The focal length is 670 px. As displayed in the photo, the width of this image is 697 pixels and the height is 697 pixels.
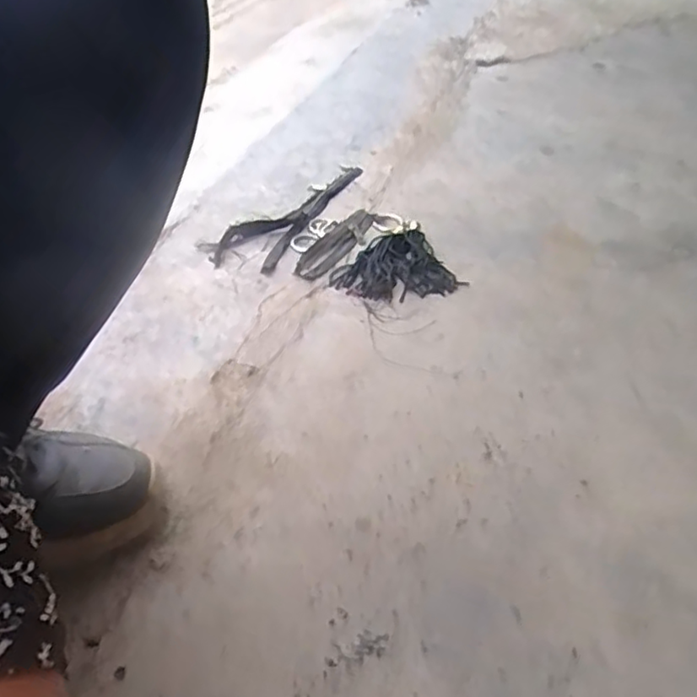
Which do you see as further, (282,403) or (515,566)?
(282,403)

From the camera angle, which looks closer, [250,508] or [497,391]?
[250,508]

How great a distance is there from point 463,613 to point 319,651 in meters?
0.105

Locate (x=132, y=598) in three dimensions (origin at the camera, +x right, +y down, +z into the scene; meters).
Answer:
(-0.154, 0.179, 0.478)

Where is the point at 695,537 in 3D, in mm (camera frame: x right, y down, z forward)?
(273, 148, 526)

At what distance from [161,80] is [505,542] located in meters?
0.409

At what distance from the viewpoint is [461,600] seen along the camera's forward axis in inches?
18.97

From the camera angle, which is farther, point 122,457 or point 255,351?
point 255,351

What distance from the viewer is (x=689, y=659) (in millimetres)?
452

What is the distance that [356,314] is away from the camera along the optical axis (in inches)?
29.96

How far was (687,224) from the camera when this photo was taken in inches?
37.81

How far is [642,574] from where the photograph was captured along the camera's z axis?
501 mm

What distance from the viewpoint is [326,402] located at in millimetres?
654

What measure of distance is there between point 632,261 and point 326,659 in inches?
29.72

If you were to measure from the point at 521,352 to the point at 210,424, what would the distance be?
0.353 m

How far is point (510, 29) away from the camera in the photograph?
1828 mm

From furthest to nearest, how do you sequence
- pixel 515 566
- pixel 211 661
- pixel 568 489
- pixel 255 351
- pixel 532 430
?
pixel 255 351 > pixel 532 430 > pixel 568 489 > pixel 515 566 > pixel 211 661

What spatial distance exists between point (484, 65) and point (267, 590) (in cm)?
131.4

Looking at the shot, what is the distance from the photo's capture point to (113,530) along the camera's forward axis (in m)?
0.483

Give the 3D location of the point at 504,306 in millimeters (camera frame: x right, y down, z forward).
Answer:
(187, -50, 803)

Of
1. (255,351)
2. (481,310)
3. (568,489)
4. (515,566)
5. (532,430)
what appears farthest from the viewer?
(481,310)

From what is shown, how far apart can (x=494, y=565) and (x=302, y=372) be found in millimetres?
268

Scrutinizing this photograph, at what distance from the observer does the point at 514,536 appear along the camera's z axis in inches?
20.91
